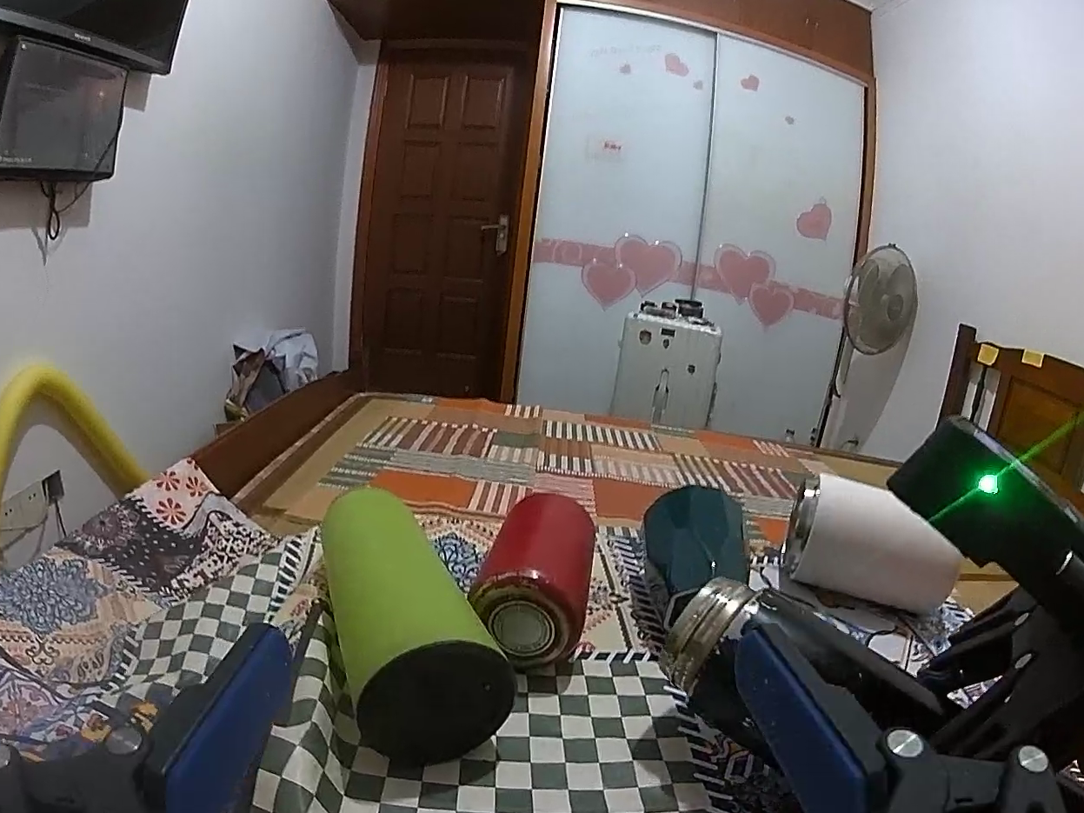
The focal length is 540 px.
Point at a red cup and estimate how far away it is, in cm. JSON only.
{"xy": [536, 585], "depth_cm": 24.4}
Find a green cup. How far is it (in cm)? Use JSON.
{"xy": [410, 629], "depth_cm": 19.1}
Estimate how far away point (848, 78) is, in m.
1.59
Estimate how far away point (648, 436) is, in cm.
132.6
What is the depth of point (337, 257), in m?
2.66
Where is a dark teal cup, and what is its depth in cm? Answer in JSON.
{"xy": [693, 541], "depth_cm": 29.4}
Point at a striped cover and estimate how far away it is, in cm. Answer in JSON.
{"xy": [558, 454], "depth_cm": 113.7}
